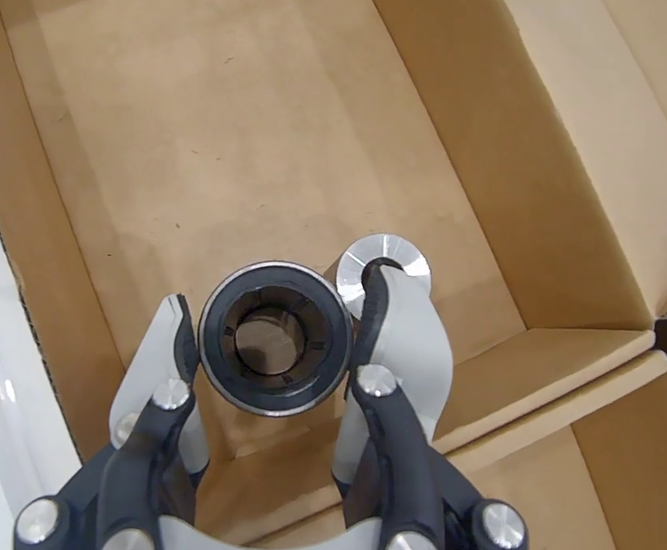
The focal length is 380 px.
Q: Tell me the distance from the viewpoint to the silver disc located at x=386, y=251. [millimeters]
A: 154
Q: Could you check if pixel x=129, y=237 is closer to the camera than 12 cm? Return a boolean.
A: False
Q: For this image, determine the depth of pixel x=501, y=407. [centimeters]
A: 13.7
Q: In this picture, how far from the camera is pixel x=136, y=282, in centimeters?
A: 18.0
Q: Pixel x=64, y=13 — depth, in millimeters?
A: 196
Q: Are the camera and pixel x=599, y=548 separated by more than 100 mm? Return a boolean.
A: True
